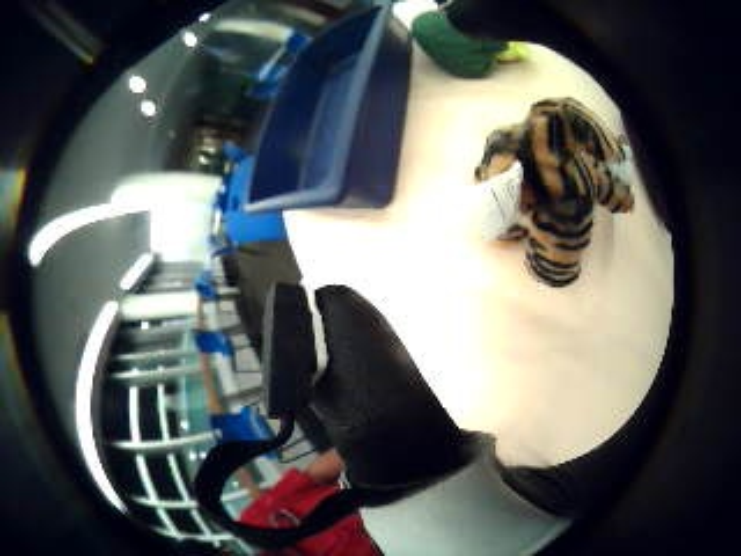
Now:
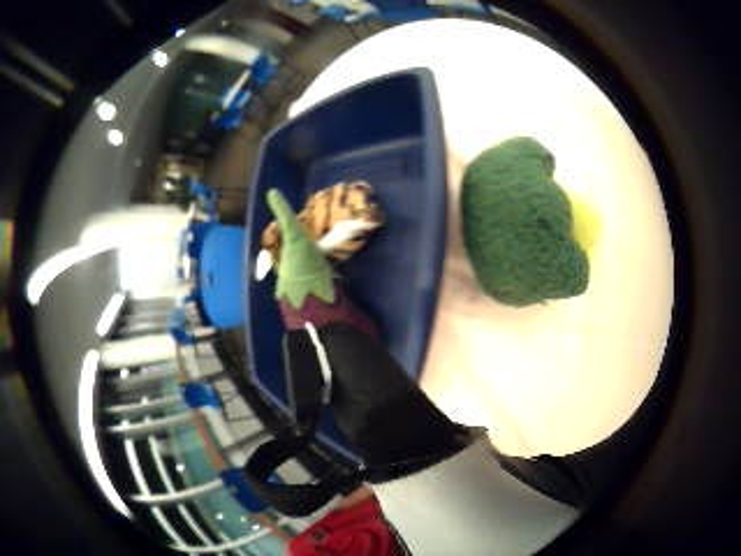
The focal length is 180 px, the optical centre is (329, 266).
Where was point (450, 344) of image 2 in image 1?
[443, 119]
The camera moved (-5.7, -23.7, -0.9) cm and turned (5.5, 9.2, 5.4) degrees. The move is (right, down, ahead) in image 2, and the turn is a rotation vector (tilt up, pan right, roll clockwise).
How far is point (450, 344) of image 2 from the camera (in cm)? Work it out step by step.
Match in image 1: (443, 119)
Lens distortion: too large to triangulate
Estimated depth ≈ 17.0 cm
